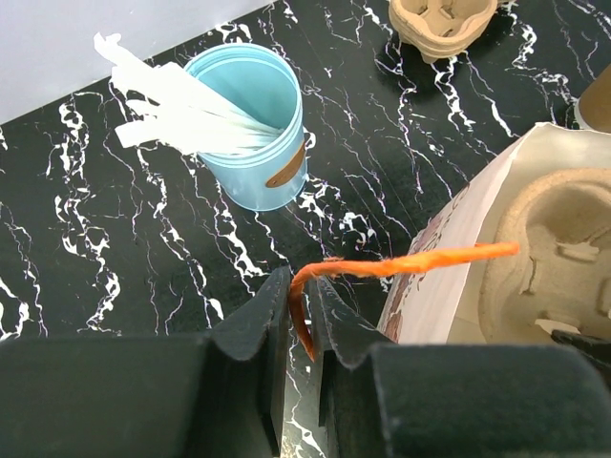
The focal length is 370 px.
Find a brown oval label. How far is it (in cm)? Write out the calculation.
Pixel: (283, 176)
Edge pixels: (272, 187), (305, 151)
Size in pixels = √((305 − 272)² + (187 − 151)²) = 49 px
Actual size ≈ 4.9 cm
Distance = focal length × actual size / size in pixels = 370 × 4.9 / 49 = 37.0 cm
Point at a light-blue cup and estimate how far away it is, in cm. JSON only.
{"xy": [244, 72], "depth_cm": 34.3}
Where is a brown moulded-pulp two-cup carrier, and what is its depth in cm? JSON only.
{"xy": [440, 28], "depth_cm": 45.5}
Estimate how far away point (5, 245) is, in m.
0.443
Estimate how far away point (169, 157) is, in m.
0.460
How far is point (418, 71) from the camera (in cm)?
47.3
